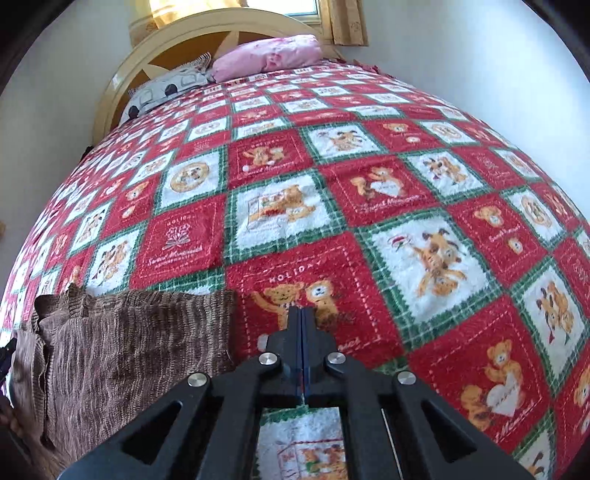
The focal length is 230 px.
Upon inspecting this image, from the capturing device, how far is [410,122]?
287mm

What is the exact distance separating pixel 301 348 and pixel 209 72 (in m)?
1.36

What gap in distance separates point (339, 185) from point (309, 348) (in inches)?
6.04

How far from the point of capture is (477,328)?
96mm

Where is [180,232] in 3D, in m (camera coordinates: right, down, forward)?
(-0.106, -0.020, 0.187)

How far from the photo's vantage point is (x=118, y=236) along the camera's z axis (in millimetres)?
203

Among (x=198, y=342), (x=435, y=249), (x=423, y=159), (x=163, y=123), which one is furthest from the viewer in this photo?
(x=163, y=123)

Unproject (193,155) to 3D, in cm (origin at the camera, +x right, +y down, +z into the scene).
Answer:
(-15.1, -14.3, 28.3)

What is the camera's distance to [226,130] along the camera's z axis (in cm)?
32.7

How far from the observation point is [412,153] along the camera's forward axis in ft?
0.74

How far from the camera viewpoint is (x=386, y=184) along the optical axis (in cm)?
19.2

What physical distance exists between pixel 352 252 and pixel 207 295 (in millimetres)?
96

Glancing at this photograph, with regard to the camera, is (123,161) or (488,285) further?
(123,161)

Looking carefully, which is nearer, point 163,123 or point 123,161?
point 123,161

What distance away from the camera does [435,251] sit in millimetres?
138

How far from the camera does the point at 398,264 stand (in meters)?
0.14

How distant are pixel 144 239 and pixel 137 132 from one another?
65.1 cm
